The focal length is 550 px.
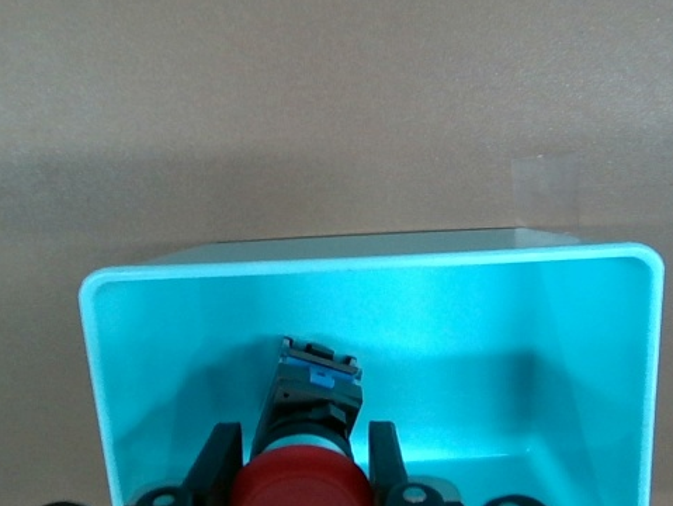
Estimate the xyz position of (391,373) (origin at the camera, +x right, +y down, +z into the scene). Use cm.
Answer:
(2.1, 4.6, 20.9)

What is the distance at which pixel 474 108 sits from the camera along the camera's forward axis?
0.623 ft

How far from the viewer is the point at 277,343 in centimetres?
20.7

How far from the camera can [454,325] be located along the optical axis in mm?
204

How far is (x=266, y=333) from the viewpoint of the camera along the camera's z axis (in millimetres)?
206

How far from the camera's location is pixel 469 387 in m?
0.209

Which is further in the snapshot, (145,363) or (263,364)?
(263,364)

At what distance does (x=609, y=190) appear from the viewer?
19.5cm

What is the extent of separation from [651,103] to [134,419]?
197mm

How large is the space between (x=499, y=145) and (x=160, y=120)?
0.120 m

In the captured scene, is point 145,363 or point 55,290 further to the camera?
point 55,290

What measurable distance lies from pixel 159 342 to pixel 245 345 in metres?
0.044

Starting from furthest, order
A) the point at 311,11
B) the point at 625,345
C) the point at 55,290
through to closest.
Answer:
the point at 55,290 > the point at 311,11 > the point at 625,345

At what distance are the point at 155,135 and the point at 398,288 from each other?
10.4 cm

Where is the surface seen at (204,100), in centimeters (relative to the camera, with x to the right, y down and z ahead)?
(-4.7, -5.4, 19.1)

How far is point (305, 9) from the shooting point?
0.184 metres

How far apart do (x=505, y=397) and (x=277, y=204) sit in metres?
0.114

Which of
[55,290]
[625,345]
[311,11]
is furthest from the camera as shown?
[55,290]

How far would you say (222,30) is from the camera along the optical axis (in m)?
0.186

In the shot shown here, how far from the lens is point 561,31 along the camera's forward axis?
184 millimetres

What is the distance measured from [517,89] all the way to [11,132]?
0.593 ft

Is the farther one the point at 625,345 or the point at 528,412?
the point at 528,412

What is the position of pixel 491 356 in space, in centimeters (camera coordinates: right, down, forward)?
(5.9, 3.9, 20.6)
